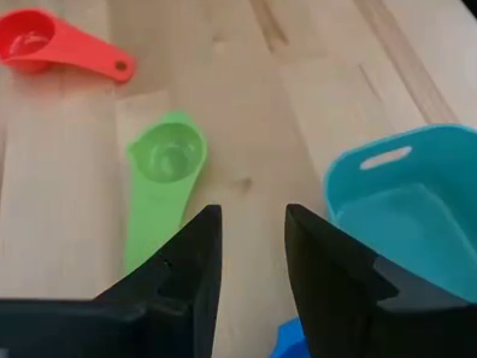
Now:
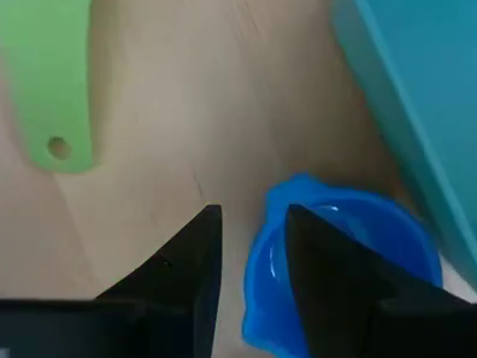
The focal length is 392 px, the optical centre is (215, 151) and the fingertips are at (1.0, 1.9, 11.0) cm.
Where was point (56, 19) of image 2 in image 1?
[166, 210]
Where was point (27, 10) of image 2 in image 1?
[151, 203]
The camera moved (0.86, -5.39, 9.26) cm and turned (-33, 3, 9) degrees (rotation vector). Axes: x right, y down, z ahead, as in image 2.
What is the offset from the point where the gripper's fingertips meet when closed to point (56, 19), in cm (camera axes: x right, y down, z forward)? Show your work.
Match in image 1: (166, 210)
Lens distortion: small
Corrected for the turn = (166, 210) rotated by (33, -3, -9) degrees = (131, -17)
Disparity in x = 131 − 56 = 75 px
Pixels from centre = 131 − 215 = -84 px
Depth = (focal length × move right − pixels from centre × move ahead) / disparity = (392 × 0.86 − (-84) × 9.26) / 75 = (337.12 − (-777.84)) / 75 = 1114.96 / 75 = 14.9 cm
Right of the camera = (x − centre x) × depth / focal length = (56 − 215) × 14.9 / 392 = -6.0 cm
Down from the camera = (y − centre y) × depth / focal length = (19 − 151) × 14.9 / 392 = -5.0 cm
From the fingertips = (right, down, depth) − fingertips = (-6.0, -5.0, 14.9) − (1.0, 1.9, 11.0) = (-7.0, -6.9, 3.9) cm
Would closing now pinch that exact spot? no
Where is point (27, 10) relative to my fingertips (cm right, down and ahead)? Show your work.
Match in image 1: (151, 203)
Lens distortion: small
Corrected for the turn = (151, 203) rotated by (33, -3, -9) degrees = (113, -22)
Disparity in x = 113 − 27 = 86 px
Pixels from centre = 113 − 215 = -102 px
Depth = (focal length × move right − pixels from centre × move ahead) / disparity = (392 × 0.86 − (-102) × 9.26) / 86 = (337.12 − (-944.52)) / 86 = 1281.64 / 86 = 14.9 cm
Right of the camera = (x − centre x) × depth / focal length = (27 − 215) × 14.9 / 392 = -7.1 cm
Down from the camera = (y − centre y) × depth / focal length = (10 − 151) × 14.9 / 392 = -5.4 cm
From the fingertips = (right, down, depth) − fingertips = (-7.1, -5.4, 14.9) − (1.0, 1.9, 11.0) = (-8.1, -7.3, 3.9) cm
Would closing now pinch that exact spot? no
